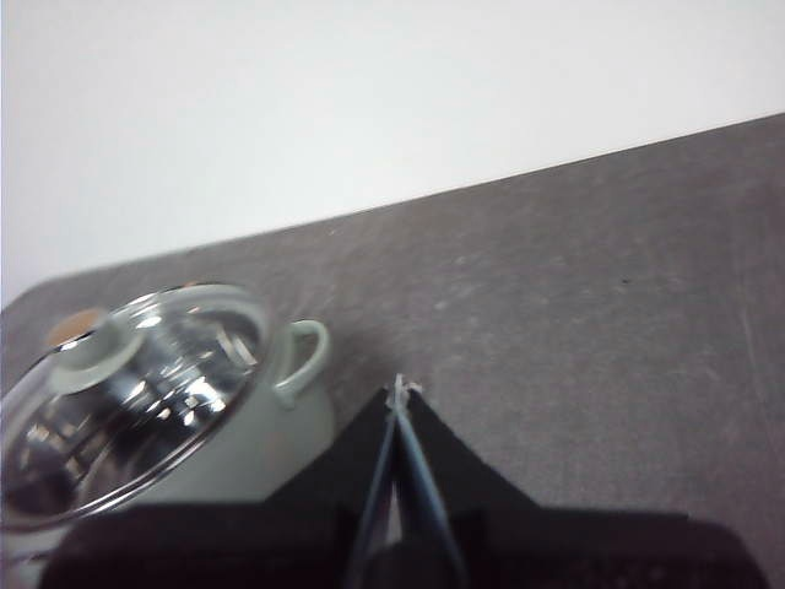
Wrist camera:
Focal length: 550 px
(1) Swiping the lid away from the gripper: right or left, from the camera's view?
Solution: left
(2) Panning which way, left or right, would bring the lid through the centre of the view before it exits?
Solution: left
